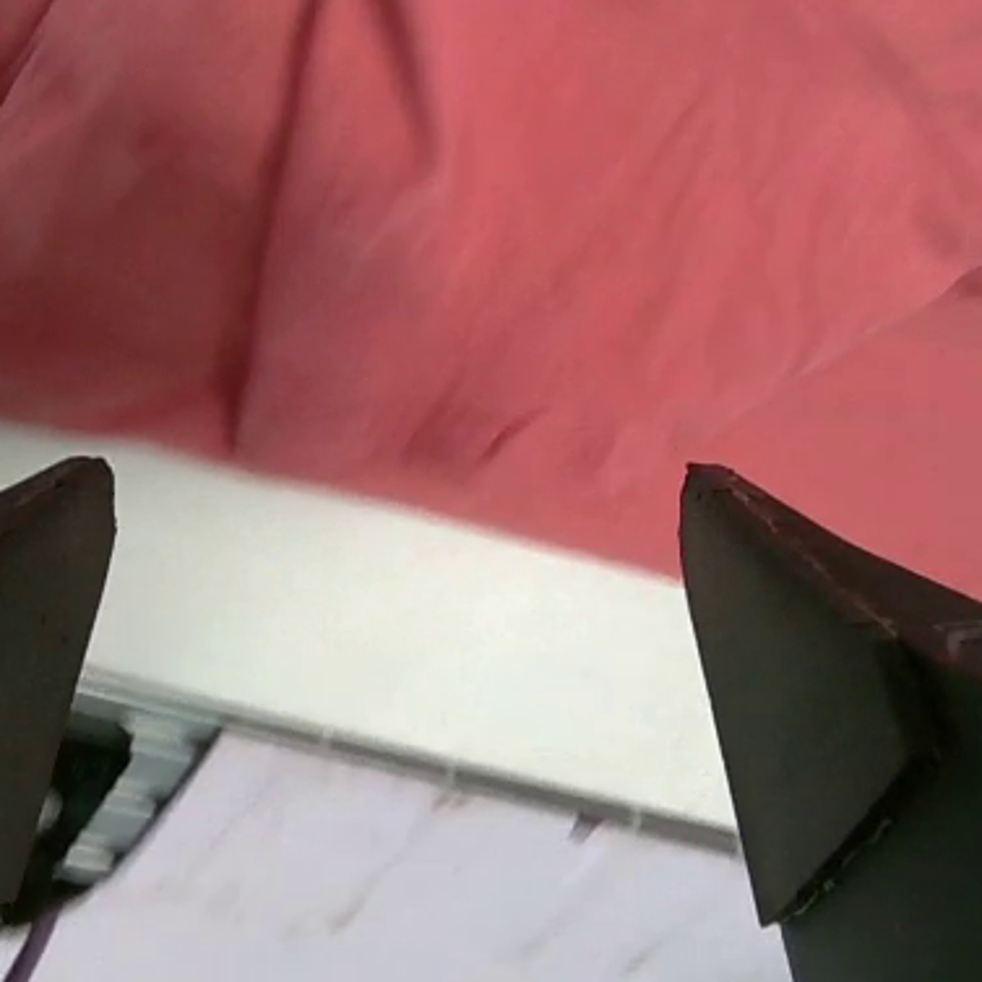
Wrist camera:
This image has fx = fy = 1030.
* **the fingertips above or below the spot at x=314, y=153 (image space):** Below.
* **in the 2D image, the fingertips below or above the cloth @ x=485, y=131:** Below.
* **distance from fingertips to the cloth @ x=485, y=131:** 12 centimetres.
